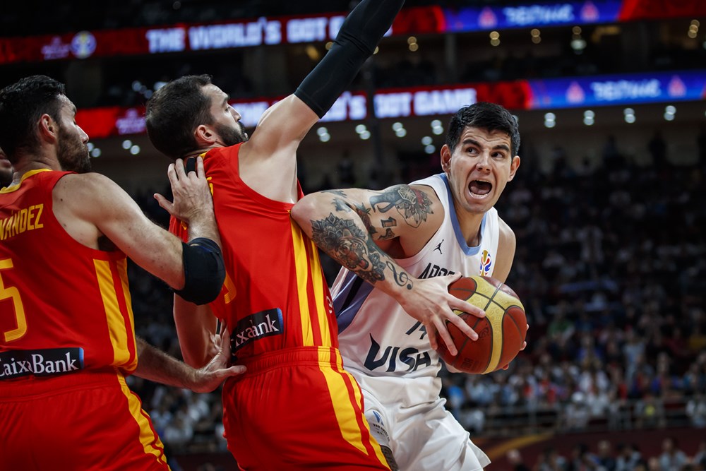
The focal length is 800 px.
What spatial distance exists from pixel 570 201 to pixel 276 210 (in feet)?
60.2

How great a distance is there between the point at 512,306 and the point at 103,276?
5.55 feet

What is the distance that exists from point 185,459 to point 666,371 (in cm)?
793

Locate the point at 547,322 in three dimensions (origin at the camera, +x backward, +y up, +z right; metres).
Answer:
(-16.66, -1.80, 4.03)

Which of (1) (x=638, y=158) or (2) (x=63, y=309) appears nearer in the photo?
(2) (x=63, y=309)

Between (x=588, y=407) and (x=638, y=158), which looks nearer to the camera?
(x=588, y=407)

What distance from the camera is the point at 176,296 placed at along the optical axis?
3586mm

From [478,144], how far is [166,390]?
12071mm

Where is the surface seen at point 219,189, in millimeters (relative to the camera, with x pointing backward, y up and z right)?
(-3277, 187, -546)

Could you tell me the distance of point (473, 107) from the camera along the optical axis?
4.14m

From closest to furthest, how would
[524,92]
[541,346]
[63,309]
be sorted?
[63,309]
[541,346]
[524,92]

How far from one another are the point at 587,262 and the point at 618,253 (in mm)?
838

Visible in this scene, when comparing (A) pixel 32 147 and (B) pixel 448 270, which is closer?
(A) pixel 32 147

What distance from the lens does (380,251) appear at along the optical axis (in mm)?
3322

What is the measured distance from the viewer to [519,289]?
18016mm

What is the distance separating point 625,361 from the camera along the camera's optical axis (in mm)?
14266

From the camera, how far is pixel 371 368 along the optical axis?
3.92 meters

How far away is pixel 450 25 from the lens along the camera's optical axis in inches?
907

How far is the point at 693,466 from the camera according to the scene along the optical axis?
11.4m

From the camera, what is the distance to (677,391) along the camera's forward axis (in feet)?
42.2

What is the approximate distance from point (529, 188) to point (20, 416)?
19783 millimetres

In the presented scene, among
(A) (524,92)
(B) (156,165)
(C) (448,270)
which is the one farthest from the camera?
(B) (156,165)

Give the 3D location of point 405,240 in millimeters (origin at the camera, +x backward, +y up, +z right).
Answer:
(-3727, -23, 244)
